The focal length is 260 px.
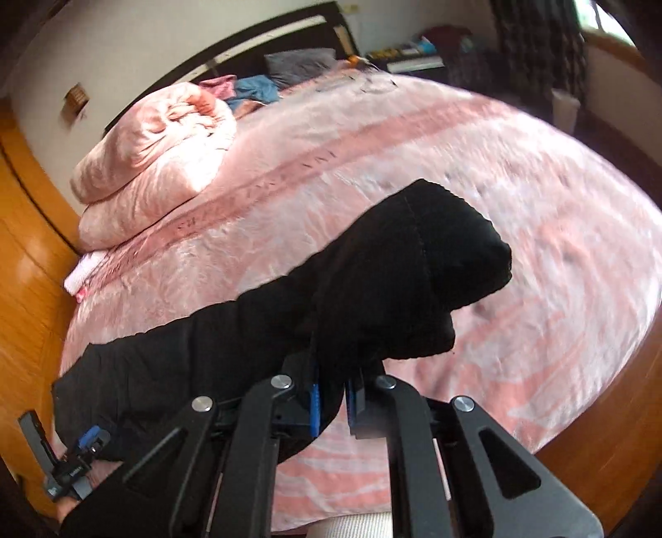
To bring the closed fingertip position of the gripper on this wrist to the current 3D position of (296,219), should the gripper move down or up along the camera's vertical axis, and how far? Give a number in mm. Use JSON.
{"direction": "up", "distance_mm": 117}

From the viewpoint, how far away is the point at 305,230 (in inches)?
14.39

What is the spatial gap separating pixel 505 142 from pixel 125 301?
2.906 feet

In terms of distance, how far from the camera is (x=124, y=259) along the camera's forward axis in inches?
23.17

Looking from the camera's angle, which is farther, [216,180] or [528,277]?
[216,180]

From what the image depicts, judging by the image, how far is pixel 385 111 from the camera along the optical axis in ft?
1.902

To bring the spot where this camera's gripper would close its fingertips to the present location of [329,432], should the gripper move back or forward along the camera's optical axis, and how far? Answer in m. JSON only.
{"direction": "forward", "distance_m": 0.060}

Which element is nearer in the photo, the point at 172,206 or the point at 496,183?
the point at 496,183

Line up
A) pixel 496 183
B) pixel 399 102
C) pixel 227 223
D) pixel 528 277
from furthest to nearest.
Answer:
pixel 399 102 → pixel 227 223 → pixel 496 183 → pixel 528 277

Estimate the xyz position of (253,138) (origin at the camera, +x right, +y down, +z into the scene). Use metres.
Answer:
(-0.283, -0.473, 0.781)

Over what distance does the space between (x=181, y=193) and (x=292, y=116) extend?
482 millimetres

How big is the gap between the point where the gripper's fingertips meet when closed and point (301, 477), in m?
0.144

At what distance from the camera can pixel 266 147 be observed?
2.167 ft

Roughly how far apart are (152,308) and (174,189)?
0.376m

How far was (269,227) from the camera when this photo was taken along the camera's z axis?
399mm

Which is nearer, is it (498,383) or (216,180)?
(498,383)

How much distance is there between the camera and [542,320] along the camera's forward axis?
0.585 ft

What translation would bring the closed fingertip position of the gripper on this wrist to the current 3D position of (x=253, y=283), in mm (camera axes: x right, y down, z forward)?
(-111, -21, 209)

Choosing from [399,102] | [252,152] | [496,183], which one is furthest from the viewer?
[252,152]

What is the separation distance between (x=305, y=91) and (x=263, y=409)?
1412 mm

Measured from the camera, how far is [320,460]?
0.552ft

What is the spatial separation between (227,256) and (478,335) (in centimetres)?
37.4

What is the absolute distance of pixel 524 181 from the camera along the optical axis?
29.4 centimetres

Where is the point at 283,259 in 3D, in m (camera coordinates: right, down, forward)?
(-0.068, -0.017, 0.345)

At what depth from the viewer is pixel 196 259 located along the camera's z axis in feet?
1.386

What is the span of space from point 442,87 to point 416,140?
0.481 m

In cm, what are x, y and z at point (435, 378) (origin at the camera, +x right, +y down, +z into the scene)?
(8.9, 9.2, 19.3)
